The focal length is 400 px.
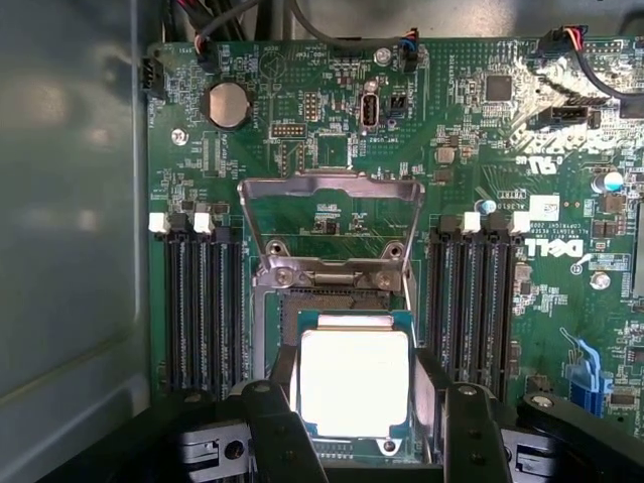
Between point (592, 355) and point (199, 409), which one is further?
point (592, 355)

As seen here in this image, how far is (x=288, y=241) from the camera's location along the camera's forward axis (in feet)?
0.61

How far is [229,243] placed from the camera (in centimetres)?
18.4

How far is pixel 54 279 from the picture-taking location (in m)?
0.13

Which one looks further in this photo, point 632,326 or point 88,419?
point 632,326

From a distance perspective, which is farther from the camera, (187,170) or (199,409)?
(187,170)

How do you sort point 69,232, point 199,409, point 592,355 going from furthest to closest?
point 592,355 → point 69,232 → point 199,409

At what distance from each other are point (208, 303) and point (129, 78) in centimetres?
10.8

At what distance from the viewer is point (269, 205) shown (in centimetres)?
18.6

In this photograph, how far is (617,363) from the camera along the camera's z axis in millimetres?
180

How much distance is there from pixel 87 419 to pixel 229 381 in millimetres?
60

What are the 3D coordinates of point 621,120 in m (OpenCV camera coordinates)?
(0.131, -0.053, 0.173)

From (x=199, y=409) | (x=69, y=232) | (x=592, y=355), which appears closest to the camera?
(x=199, y=409)

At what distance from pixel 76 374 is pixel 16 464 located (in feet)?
0.10

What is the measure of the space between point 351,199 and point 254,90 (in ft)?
0.22

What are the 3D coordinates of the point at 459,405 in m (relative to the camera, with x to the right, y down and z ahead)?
(0.033, 0.040, 0.096)

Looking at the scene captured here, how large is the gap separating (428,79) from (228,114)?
0.300 feet

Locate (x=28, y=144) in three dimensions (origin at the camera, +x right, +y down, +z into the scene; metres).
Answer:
(-0.091, -0.030, 0.121)

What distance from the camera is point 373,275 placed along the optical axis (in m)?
0.18

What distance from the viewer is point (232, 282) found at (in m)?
0.19

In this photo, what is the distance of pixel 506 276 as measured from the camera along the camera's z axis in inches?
6.97

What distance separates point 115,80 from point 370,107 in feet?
0.36

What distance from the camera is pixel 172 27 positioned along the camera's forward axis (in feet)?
0.64
